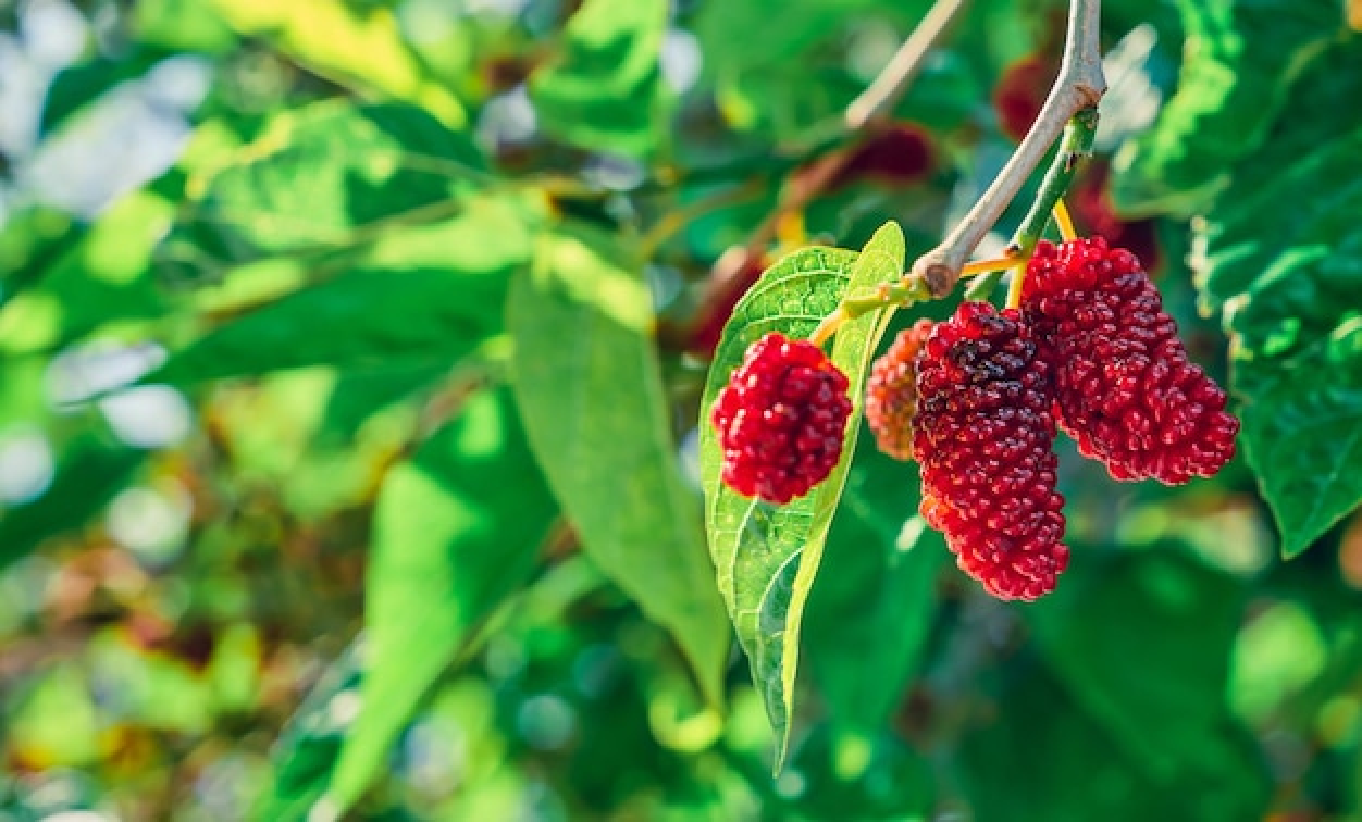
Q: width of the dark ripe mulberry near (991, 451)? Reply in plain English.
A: Best guess: 0.01 m.
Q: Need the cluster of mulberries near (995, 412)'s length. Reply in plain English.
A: Best guess, 0.04 m.
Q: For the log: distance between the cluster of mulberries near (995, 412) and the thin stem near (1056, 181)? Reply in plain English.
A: Roughly 0.02 m in a straight line.
